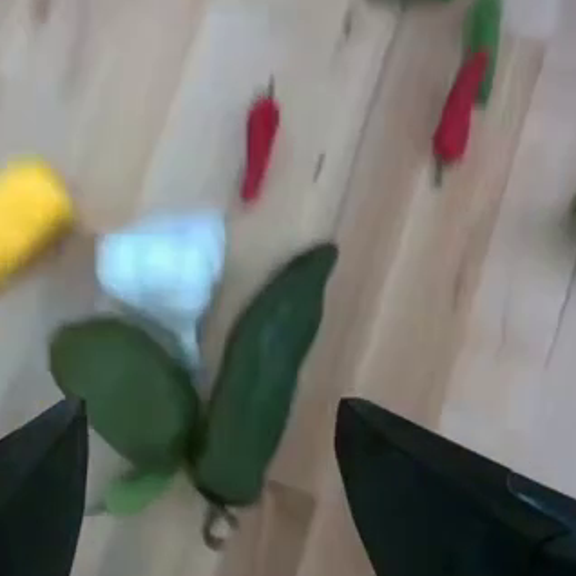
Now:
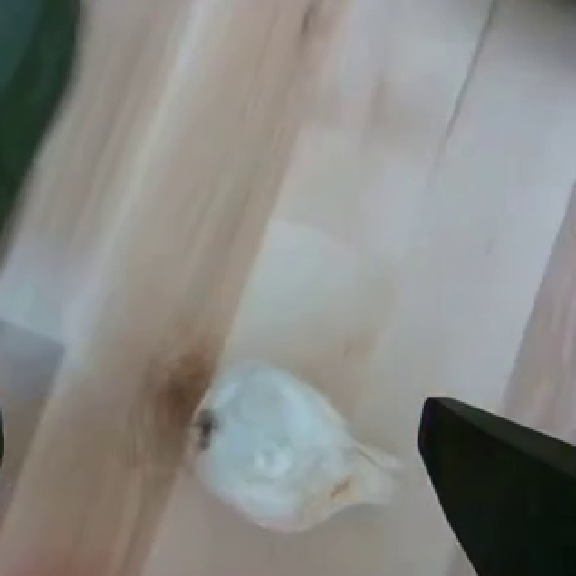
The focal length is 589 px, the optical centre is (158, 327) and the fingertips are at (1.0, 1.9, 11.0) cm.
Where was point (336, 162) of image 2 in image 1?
[480, 373]
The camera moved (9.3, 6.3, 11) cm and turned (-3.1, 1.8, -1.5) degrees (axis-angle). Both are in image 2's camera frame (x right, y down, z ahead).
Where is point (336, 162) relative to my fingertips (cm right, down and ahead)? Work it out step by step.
Match in image 1: (480, 373)
Lens distortion: small
With the camera's turn undone = (480, 373) rotated by (3.1, -1.8, 1.5) degrees = (455, 349)
Disparity in y = 349 - 162 = 187 px
Pixels from centre = 349 - 327 = 22 px
Depth = (focal length * move down - pixels from centre * move ahead) / disparity = (589 * 6.3 - 22 * 11) / 187 = (3710.7 - 242) / 187 = 3468.7 / 187 = 18.5 cm
Right of the camera = (x - centre x) * depth / focal length = (336 - 158) * 18.5 / 589 = 5.6 cm
Down from the camera = (y - centre y) * depth / focal length = (162 - 327) * 18.5 / 589 = -5.2 cm
From the fingertips = (right, down, depth) - fingertips = (5.6, -5.2, 18.5) - (1.0, 1.9, 11.0) = (4.6, -7.1, 7.5) cm
Between the fingers? no
